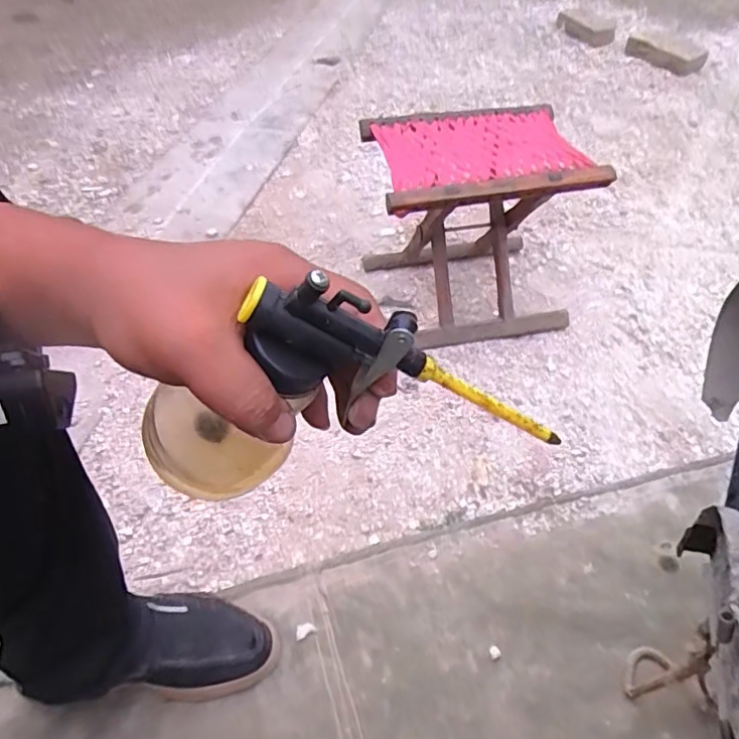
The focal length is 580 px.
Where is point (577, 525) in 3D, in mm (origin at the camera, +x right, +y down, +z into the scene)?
(269, 201, 747)

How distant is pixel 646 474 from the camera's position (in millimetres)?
800

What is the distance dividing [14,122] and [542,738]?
6.196ft

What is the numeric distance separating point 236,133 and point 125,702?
130.2 cm

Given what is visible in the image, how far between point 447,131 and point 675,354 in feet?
1.709

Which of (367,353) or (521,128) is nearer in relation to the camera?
(367,353)

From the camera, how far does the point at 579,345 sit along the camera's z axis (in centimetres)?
97.8

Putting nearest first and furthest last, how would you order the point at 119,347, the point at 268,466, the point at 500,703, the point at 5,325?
the point at 119,347 → the point at 5,325 → the point at 268,466 → the point at 500,703

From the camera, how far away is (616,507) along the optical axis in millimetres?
759

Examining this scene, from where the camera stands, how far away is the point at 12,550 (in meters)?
0.352

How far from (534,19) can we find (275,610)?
6.555 feet

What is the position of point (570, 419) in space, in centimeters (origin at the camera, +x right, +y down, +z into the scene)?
(30.1, 7.5, 86.4)

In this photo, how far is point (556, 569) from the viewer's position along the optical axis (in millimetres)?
702

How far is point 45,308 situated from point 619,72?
1.848 metres

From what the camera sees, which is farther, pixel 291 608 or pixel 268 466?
pixel 291 608

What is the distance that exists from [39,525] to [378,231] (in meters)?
0.930

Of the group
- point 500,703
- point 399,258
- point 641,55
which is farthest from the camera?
point 641,55

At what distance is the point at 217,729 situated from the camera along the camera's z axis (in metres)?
0.590

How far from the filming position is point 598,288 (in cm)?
106.3

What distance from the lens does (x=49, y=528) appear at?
355 mm

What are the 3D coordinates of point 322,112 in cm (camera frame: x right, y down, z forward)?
(-12.6, -69.1, 155.1)

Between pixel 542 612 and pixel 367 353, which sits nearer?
pixel 367 353

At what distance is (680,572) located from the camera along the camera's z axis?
0.680 metres
